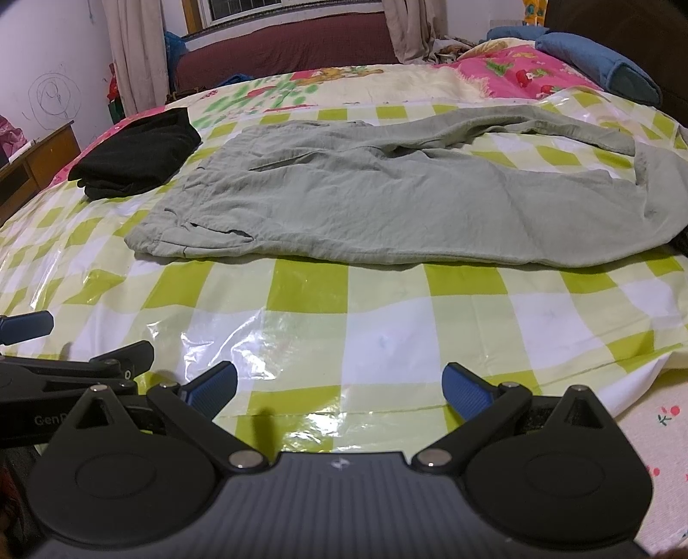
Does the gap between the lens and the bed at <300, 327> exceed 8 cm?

Yes

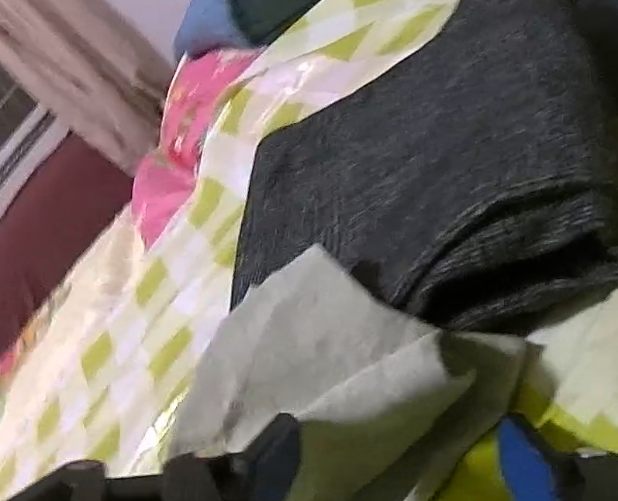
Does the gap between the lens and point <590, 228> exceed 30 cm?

No

